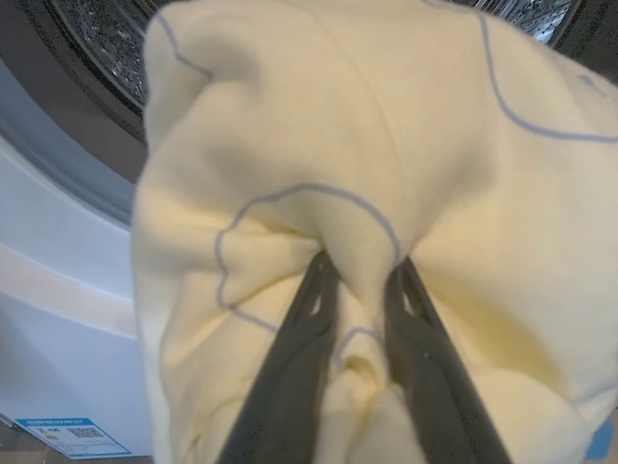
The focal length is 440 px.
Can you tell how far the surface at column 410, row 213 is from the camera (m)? 0.09
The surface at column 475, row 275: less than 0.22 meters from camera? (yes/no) Yes.
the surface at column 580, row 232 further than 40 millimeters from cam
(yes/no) Yes.
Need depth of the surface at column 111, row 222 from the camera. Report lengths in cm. 25
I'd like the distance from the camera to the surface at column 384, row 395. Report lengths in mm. 74
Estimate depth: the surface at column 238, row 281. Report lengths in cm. 10
